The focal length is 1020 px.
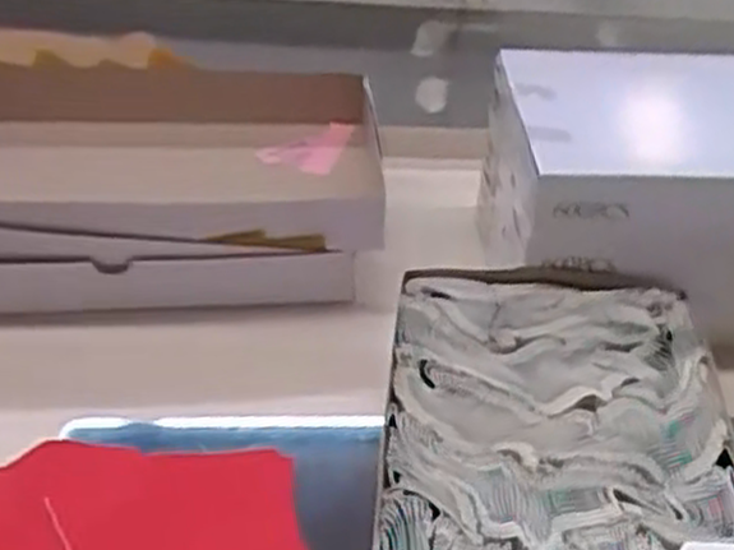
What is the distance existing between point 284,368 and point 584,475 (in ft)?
0.67

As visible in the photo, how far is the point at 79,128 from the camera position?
2.303 ft

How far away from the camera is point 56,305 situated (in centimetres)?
60.6

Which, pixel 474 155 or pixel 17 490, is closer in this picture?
pixel 17 490

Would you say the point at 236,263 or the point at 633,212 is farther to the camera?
the point at 236,263

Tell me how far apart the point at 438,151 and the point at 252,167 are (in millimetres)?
155

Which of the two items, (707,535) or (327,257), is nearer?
(707,535)

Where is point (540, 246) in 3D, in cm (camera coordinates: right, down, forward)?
(9.6, -1.5, 56.1)

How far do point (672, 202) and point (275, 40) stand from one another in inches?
26.38

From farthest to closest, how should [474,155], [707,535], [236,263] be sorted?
[474,155]
[236,263]
[707,535]

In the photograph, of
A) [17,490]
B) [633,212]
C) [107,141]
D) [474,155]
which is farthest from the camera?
[474,155]

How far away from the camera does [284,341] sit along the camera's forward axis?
1.973 feet

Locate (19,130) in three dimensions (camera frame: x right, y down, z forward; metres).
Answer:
(-0.225, -0.092, 0.699)

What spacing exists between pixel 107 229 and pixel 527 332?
0.24 m

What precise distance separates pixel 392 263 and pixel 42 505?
26.2cm

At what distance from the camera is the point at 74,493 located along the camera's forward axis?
464 millimetres

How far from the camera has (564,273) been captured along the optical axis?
1.872ft

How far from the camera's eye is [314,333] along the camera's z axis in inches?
23.73

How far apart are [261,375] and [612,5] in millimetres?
748

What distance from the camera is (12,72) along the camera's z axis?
0.69 meters

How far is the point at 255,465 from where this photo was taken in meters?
0.49

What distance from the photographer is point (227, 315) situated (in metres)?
0.62

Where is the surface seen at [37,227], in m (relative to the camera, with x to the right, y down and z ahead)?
(-0.178, -0.024, 0.576)
